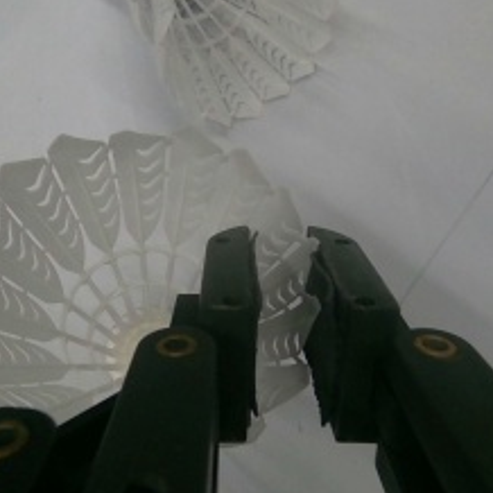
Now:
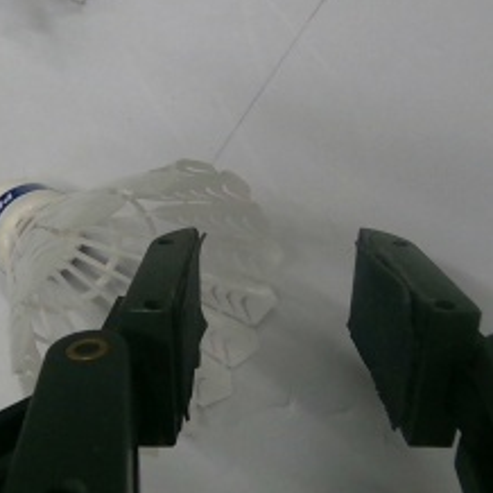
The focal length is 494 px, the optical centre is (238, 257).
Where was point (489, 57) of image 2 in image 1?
out of view
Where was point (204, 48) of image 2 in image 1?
[360, 207]
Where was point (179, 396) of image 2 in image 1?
on the gripper
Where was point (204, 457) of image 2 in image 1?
out of view
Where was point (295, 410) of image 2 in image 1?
out of view
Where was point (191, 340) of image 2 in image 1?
on the gripper
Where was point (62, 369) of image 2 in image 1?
on the gripper
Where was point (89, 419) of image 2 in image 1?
on the gripper
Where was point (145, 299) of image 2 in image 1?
on the gripper
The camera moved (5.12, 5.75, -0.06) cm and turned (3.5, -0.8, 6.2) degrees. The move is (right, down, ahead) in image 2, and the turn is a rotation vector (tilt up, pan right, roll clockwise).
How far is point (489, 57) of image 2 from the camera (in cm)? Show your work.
In image 1: out of view, so can't triangulate
Depth ≈ 13.8 cm
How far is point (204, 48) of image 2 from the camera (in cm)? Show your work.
In image 1: (360, 207)
Lens distortion: small
With the camera's turn undone = (360, 207) rotated by (-3.5, 0.8, -6.2) degrees = (362, 224)
Parallax in y = 224 - 48 = 176 px
Pixels from centre = 224 - 257 = -33 px
Depth = (focal length · move down - pixels from centre · move ahead) / parallax = (494 · 5.75 - (-33) · (-0.06)) / 176 = (2840.5 - 1.98) / 176 = 2838.52 / 176 = 16.1 cm
